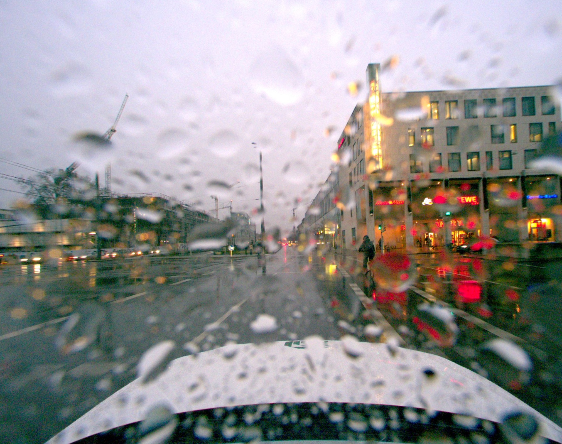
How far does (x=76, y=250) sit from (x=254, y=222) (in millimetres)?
46299

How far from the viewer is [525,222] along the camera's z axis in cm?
3297

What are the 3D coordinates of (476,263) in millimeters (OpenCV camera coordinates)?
(10366, 2144, 13337)

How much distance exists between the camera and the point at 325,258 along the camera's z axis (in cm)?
4654

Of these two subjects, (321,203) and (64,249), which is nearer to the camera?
(321,203)

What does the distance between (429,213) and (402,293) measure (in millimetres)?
35367

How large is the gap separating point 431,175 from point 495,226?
1292 cm

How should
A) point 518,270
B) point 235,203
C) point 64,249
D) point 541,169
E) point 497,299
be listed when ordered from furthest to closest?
point 64,249
point 541,169
point 235,203
point 518,270
point 497,299

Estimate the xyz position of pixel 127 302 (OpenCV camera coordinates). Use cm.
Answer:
(-401, 212, 741)

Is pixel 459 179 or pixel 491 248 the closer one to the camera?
pixel 491 248

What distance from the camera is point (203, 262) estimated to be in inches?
1163

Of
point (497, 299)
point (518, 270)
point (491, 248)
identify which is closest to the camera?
point (497, 299)

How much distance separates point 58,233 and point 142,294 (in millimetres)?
65887

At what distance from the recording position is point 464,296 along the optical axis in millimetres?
6478

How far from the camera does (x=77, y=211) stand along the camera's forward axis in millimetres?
69352

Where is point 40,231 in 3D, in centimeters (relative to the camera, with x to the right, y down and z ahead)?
(-4916, 210, 6001)

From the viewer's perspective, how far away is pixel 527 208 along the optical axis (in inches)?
1289

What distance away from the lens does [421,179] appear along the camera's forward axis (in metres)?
34.6

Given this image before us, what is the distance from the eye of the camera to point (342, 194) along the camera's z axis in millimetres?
50304

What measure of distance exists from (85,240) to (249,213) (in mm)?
52558

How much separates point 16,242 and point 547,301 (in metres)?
81.1

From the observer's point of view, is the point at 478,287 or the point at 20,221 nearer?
the point at 478,287

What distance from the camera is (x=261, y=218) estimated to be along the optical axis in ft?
120
